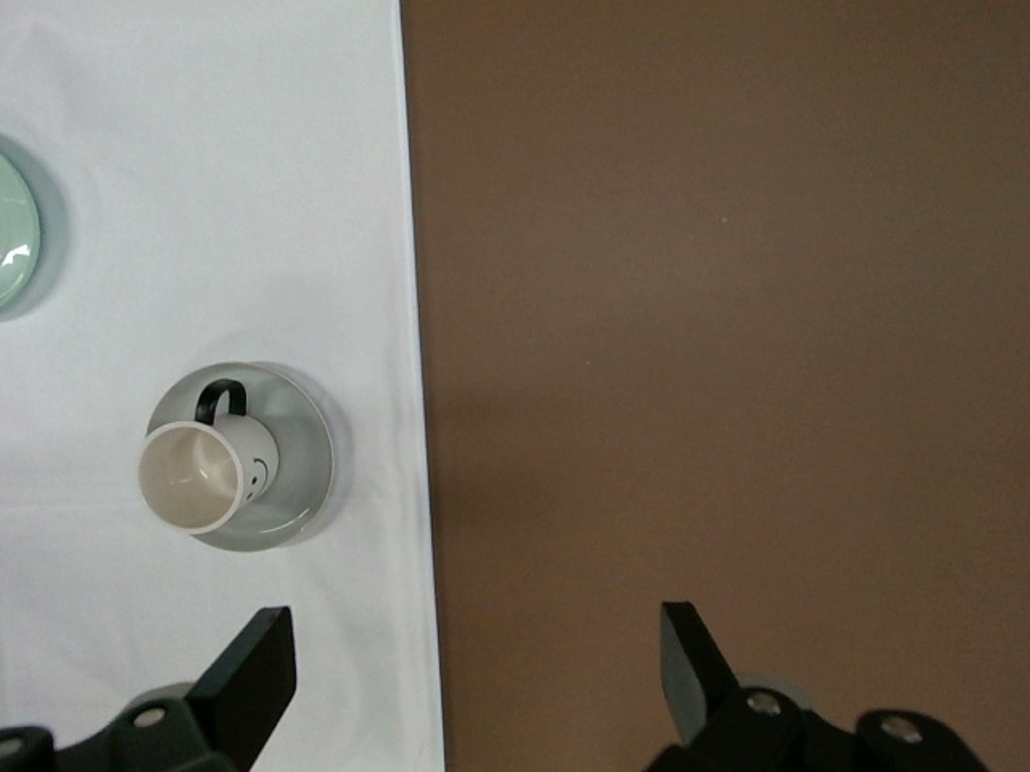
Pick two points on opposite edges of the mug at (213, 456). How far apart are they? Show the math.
True size: about 11.8 cm
Edge pixels: (152, 509), (256, 421)
Size in pixels = sqrt((256 - 152)^2 + (509 - 421)^2) = 136 px
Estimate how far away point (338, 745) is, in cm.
64.1
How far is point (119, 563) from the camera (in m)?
0.631
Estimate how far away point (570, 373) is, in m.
0.581
